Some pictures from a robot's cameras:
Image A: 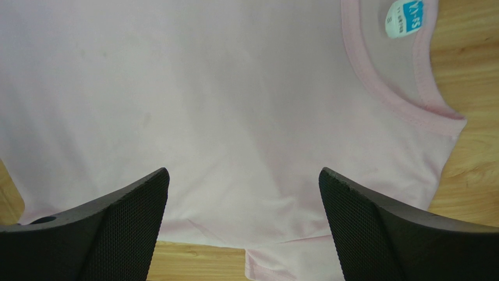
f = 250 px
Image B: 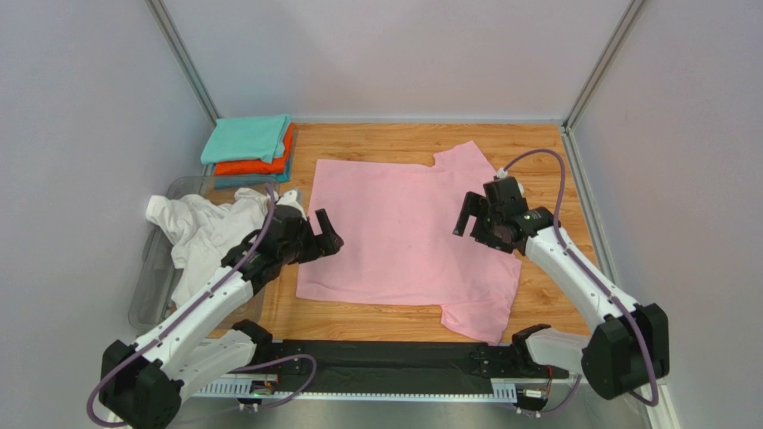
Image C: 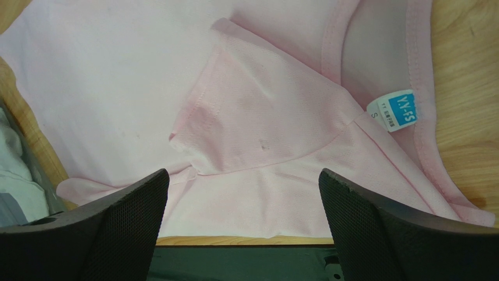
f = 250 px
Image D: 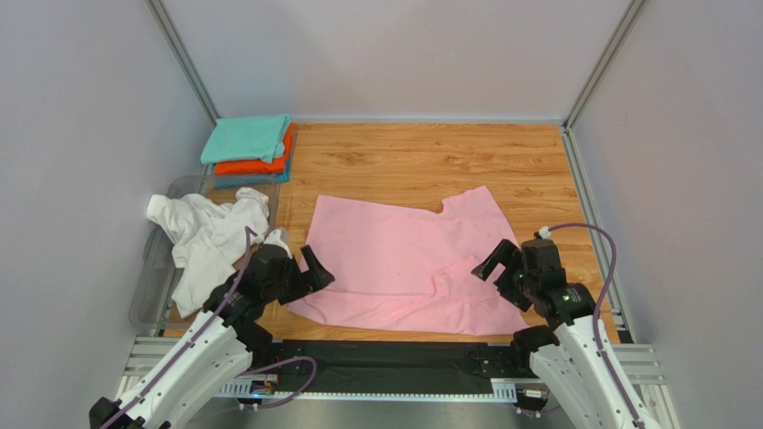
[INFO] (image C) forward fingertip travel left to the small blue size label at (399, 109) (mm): 41
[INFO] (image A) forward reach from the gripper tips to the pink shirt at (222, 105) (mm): 108
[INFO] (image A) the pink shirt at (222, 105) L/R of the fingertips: left
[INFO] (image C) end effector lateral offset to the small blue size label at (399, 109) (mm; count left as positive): -104
